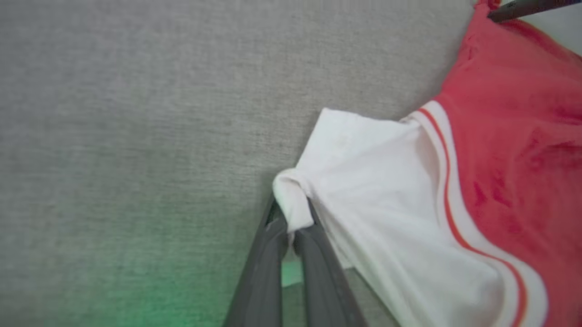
What's the distance between the point at (x=353, y=266) and the point at (x=383, y=223) (meters)? Answer in JSON.

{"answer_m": 0.022}

Is the point at (x=455, y=29) more in the foreground than the point at (x=383, y=223)? Answer in JSON.

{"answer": false}

quick q: the point at (x=436, y=214) farther from cam than the point at (x=75, y=310)? Answer in JSON.

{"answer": true}

Need depth of the point at (x=289, y=186) from the camera. Answer in meters. Answer in JSON.

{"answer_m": 0.090}

Estimate the distance between the camera and the point at (x=82, y=128). Answer in meters. Answer in JSON.

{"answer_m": 0.087}

If you stretched a string from the point at (x=436, y=214) straight to the point at (x=289, y=186), how long would it be (meters)? Answer in JSON.

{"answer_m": 0.074}

Quick check: how far is the point at (x=455, y=29) from the point at (x=82, y=128) (meters)? Answer in JSON.

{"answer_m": 0.242}

How far away from the viewer does the point at (x=353, y=266) sit (meters)? Answer in JSON.

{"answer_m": 0.094}

